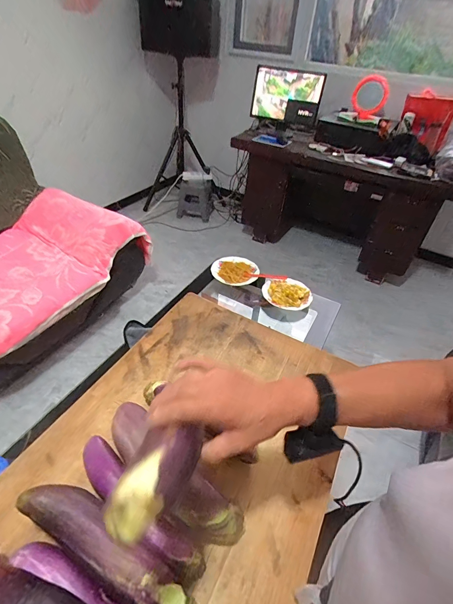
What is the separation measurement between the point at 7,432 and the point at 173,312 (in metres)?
1.08

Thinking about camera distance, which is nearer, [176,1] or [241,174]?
[176,1]

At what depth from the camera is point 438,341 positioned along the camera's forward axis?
5.975ft

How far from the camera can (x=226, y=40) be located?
6.545 feet

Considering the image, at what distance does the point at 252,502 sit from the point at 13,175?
1.81 metres

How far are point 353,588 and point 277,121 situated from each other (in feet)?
7.42

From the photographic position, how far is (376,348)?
1810 mm

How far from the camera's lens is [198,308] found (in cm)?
73.0

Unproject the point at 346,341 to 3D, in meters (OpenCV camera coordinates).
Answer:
(0.694, 0.231, 1.819)

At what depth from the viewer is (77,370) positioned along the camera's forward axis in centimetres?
150.0

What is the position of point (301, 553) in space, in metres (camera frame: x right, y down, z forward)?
(0.099, 0.334, 0.418)

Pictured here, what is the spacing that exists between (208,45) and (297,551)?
245.8 cm

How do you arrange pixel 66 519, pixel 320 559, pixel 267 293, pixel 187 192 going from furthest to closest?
pixel 187 192 → pixel 267 293 → pixel 320 559 → pixel 66 519

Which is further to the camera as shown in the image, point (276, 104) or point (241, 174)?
point (241, 174)

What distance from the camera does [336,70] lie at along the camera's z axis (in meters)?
2.12

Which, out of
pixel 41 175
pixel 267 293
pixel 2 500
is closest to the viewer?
pixel 2 500

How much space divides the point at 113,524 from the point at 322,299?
1.17m

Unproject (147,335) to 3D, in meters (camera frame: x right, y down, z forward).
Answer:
(-0.165, 0.071, 0.656)

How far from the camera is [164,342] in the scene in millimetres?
646

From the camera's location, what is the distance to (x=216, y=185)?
9.062 ft

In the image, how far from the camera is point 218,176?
2679mm

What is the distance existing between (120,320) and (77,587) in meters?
1.43
